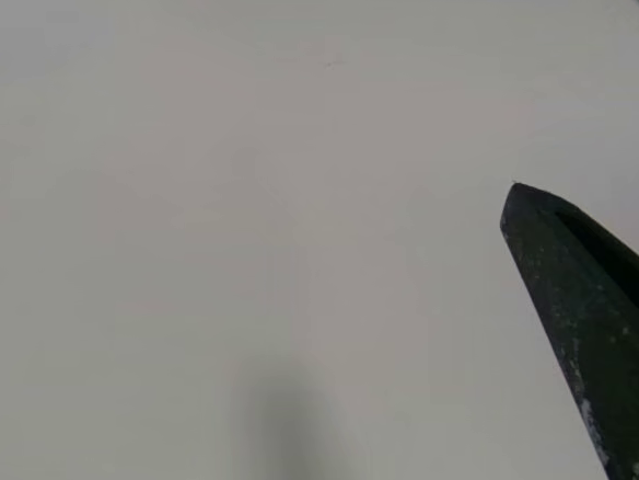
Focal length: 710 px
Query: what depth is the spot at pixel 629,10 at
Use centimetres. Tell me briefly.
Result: The z-distance from the camera to the spot at pixel 629,10 is 33.9 cm.
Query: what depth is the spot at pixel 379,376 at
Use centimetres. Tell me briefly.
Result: The z-distance from the camera to the spot at pixel 379,376 is 20.4 cm.
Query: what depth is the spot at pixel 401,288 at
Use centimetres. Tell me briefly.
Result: The z-distance from the camera to the spot at pixel 401,288 is 22.6 cm.
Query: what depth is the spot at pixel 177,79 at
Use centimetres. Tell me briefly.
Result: The z-distance from the camera to the spot at pixel 177,79 is 30.6 cm.
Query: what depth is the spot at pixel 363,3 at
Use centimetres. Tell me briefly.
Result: The z-distance from the camera to the spot at pixel 363,3 is 34.8 cm.
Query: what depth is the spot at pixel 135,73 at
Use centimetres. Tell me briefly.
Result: The z-distance from the camera to the spot at pixel 135,73 is 30.9 cm.
